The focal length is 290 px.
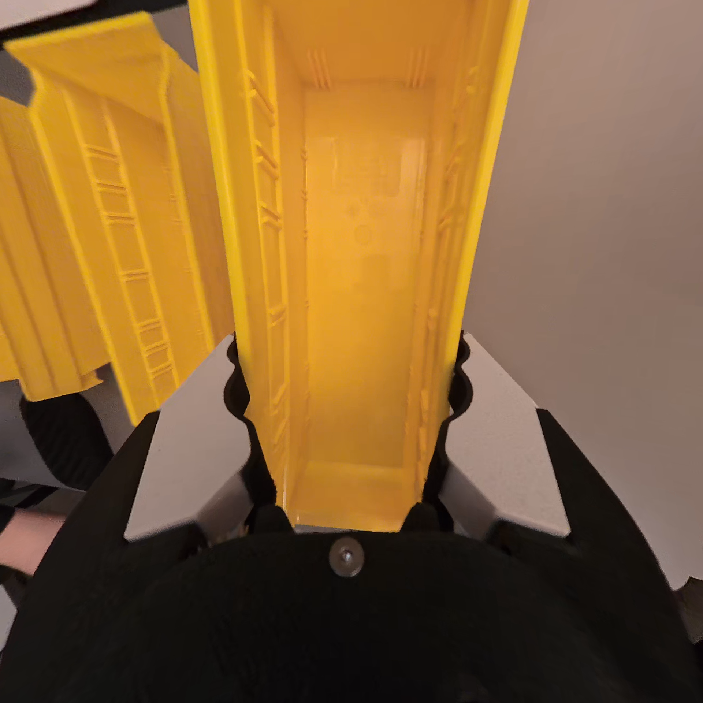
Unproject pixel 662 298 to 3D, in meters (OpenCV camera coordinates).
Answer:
(0.254, -0.043, 0.241)

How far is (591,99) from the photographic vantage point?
0.209 meters

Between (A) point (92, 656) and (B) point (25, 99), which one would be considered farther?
(B) point (25, 99)

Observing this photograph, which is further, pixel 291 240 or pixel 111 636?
pixel 291 240

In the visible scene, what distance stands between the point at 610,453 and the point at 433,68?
359mm

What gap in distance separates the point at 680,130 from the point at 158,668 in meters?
0.361

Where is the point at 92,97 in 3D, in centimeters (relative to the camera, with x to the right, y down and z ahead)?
(-19.4, -19.1, 22.1)

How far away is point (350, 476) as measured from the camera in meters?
0.241

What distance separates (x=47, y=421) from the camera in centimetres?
44.0

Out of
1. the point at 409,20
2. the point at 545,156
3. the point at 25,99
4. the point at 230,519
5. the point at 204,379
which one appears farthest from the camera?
the point at 25,99

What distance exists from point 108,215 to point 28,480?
23.77 inches

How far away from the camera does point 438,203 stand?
0.160 metres

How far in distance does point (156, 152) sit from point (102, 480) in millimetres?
318

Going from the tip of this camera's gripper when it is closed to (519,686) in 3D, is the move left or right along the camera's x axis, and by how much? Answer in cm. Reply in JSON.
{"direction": "right", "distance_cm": 2.3}

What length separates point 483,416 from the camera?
3.27 inches

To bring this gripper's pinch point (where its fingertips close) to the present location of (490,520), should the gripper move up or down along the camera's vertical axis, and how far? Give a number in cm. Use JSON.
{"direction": "down", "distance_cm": 4.8}

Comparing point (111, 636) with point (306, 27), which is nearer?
point (111, 636)

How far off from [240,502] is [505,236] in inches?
10.74

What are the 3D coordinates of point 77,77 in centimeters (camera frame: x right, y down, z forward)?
(-18.9, -19.0, 20.4)

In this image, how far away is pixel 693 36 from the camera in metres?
0.189

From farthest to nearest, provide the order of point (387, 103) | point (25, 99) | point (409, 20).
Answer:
point (25, 99) → point (387, 103) → point (409, 20)

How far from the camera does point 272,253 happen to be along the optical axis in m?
0.155

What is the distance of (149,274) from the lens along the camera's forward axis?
276 millimetres

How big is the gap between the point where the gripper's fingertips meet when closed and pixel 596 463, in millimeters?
318

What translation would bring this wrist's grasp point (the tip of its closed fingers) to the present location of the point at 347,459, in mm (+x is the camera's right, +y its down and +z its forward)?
(-2, 104, 95)

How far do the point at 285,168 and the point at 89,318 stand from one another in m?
0.338

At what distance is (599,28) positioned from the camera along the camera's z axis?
0.196 meters
